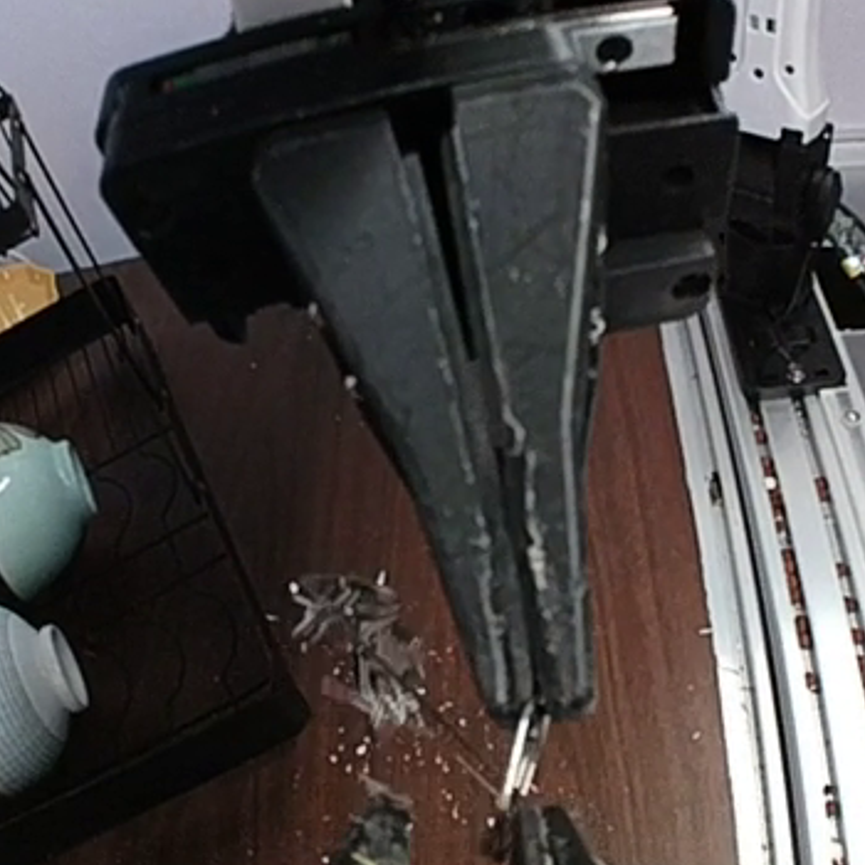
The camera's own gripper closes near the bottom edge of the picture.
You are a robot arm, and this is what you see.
[request] Hey, is the black dish rack at [159, 611] within 22 centimetres of your fingertips right now?
[reply] No.
